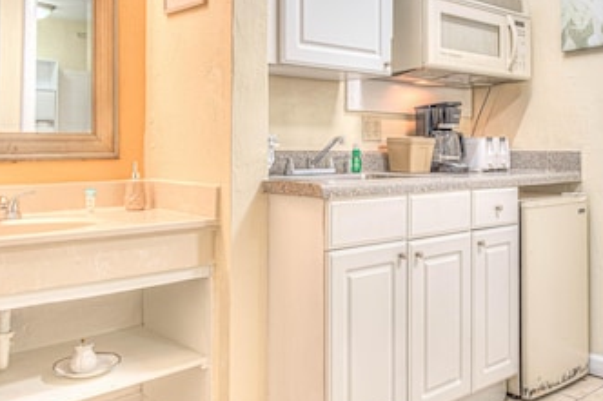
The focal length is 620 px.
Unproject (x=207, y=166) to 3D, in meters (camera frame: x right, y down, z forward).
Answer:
(-0.31, -0.12, 2.11)

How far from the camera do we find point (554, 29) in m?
2.77

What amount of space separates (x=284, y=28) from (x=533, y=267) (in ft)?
4.49

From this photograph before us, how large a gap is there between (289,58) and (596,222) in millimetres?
1601

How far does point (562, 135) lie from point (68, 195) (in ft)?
6.99

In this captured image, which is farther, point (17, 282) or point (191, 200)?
point (191, 200)

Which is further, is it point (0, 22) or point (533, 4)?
point (533, 4)

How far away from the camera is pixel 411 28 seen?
251 cm

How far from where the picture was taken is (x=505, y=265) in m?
2.37

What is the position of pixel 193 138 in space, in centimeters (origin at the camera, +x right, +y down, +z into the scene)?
(-37, -22, 218)

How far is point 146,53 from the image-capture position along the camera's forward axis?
2.44 meters

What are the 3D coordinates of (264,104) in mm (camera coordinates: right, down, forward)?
(-120, -325, 2065)

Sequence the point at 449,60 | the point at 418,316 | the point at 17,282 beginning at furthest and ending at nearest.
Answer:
1. the point at 449,60
2. the point at 418,316
3. the point at 17,282

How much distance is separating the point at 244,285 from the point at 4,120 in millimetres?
988

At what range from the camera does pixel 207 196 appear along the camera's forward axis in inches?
82.2

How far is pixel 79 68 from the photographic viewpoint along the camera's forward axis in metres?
2.31

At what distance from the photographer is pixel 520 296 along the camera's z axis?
2.44 meters

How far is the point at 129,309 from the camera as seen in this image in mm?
2491

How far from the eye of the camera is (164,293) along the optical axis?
237cm

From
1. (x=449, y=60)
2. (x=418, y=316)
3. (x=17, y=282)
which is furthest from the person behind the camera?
(x=449, y=60)

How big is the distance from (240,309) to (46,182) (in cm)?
84

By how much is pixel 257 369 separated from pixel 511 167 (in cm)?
165
